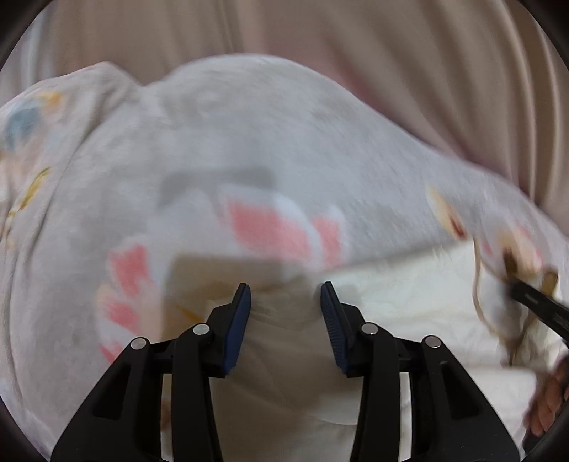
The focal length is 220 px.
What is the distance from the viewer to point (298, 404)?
92 mm

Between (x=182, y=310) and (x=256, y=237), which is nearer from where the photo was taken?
(x=182, y=310)

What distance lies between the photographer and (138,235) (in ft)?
0.48

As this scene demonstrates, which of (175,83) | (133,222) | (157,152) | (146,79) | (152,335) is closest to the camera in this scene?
(152,335)

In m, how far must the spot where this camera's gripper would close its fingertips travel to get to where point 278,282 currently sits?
0.009

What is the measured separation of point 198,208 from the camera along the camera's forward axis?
0.16 m

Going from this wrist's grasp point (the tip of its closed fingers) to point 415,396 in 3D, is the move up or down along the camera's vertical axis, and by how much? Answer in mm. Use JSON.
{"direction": "down", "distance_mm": 25}

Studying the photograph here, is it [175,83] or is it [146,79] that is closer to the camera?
[175,83]

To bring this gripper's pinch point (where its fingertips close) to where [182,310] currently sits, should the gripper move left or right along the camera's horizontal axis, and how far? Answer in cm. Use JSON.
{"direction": "left", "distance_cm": 6.4}

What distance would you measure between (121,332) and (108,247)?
7.2cm

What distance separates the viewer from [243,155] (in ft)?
0.59

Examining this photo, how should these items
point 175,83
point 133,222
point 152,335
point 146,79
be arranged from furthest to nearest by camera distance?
point 146,79, point 175,83, point 133,222, point 152,335

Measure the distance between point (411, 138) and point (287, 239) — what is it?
0.24 metres

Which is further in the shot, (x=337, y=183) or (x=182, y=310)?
(x=337, y=183)

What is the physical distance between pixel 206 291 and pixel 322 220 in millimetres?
99

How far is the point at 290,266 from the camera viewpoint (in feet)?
0.48

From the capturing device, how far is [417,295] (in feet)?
0.40

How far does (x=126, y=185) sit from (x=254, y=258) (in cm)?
14.3

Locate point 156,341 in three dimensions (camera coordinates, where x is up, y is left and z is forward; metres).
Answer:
(-0.069, 0.081, 0.110)

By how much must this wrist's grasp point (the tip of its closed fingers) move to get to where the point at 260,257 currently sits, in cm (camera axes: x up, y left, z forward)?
(1.8, 1.6, 1.6)

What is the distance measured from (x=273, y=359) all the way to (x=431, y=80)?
0.35m

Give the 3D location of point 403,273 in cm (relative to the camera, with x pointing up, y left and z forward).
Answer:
(-2.7, -7.8, 12.6)

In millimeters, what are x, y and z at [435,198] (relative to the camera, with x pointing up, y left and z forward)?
(37, -164, 195)

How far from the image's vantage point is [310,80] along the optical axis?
0.720ft

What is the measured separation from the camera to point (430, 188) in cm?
20.3

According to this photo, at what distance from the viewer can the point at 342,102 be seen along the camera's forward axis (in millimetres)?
227

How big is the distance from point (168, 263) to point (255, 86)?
0.20m
